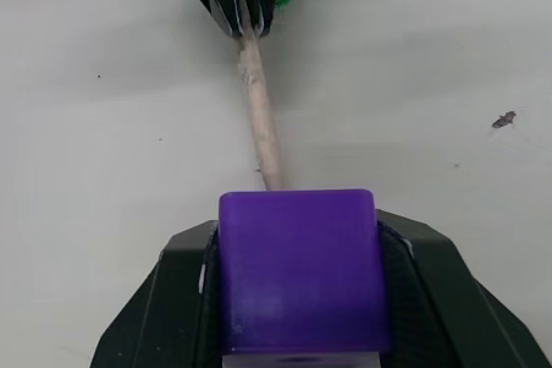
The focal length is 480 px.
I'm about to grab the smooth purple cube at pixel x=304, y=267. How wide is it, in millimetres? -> approximately 27 millimetres
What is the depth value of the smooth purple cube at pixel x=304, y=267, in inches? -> approximately 3.1 inches
